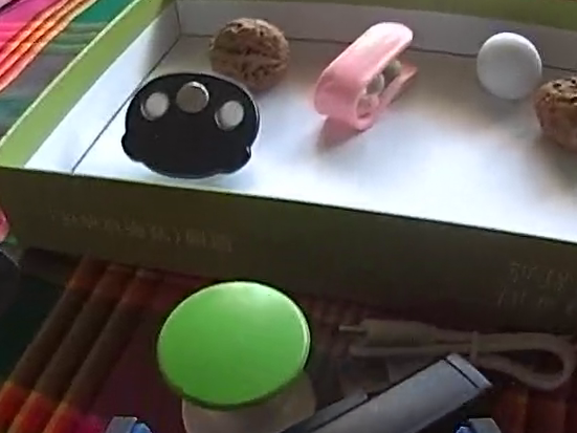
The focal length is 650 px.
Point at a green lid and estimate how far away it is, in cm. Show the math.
Pixel: (235, 340)
Edge pixels: (157, 345), (309, 345)
Apparent size = 309 - 157 = 152 px
True size: about 3.3 cm
Depth = focal length * true size / apparent size = 650 * 3.3 / 152 = 14.1 cm
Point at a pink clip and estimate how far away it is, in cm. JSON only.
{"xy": [368, 74], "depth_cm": 21.9}
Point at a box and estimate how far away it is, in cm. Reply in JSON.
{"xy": [374, 240], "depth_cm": 15.9}
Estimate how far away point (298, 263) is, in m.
0.173
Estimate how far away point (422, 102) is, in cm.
24.2
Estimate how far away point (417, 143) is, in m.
0.226
